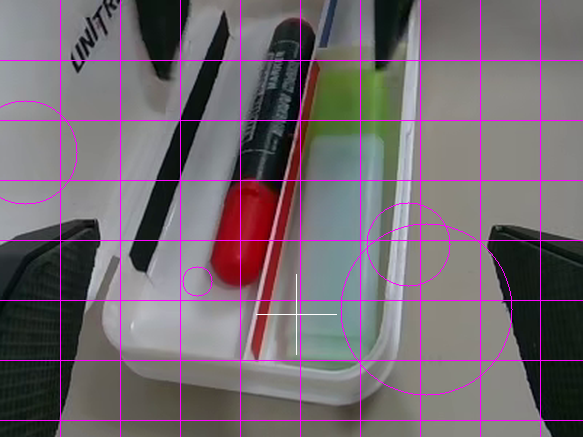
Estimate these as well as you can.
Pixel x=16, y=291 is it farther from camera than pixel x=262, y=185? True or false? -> false
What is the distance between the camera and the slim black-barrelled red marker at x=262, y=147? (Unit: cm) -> It's roughly 19.8 cm from the lens.
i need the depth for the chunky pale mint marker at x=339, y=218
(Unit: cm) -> Around 18.1 cm.
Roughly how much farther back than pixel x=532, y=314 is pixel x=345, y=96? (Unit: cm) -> 11.7 cm farther.
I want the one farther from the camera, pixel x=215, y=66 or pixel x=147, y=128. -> Pixel x=215, y=66 is further.
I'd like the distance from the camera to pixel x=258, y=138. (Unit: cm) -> Close to 20.1 cm.
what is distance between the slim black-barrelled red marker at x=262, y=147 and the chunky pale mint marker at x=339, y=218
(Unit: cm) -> My estimate is 3.9 cm.
